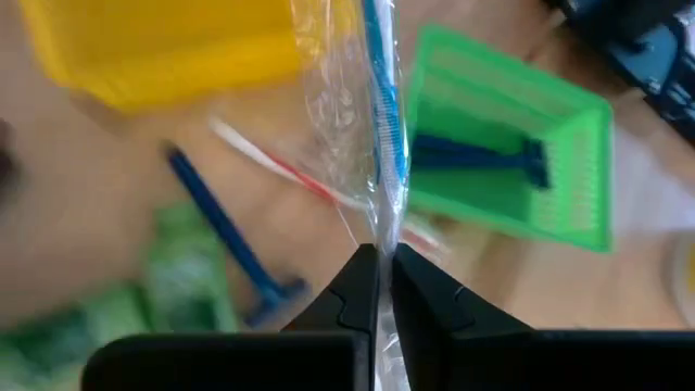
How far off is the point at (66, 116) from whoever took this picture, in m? 0.191 meters.
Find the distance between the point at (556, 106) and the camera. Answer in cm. The point at (556, 106) sits about 25.1 centimeters away.
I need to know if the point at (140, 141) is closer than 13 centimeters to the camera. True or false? false
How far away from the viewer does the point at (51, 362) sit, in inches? 5.6 inches from the camera.
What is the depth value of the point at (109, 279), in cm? That's 17.8 centimeters.
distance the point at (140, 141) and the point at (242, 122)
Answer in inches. Best guess: 2.3 inches.
